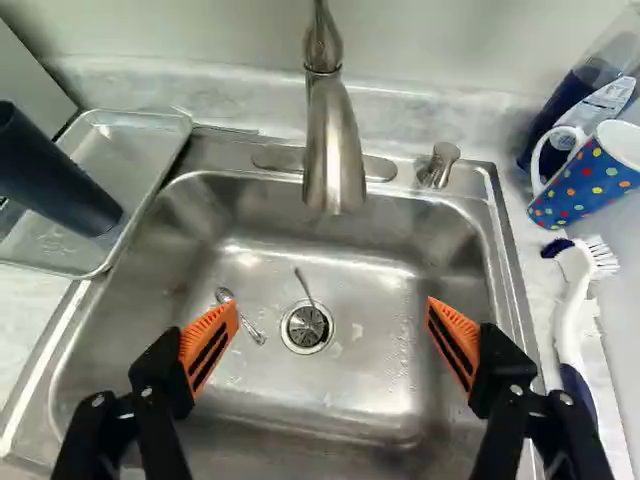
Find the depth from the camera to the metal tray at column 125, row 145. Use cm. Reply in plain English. The estimated depth of the metal tray at column 125, row 145 from the camera is 44.3 cm.
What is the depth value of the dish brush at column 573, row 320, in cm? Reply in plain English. The z-distance from the camera to the dish brush at column 573, row 320 is 29.0 cm.
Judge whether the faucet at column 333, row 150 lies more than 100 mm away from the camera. yes
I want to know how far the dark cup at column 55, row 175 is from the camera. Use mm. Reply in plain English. In this image, the depth of the dark cup at column 55, row 175 is roughly 272 mm.
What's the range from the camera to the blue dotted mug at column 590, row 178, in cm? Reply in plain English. The camera is separated from the blue dotted mug at column 590, row 178 by 28.1 cm.
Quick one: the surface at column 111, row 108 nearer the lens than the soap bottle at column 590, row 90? no
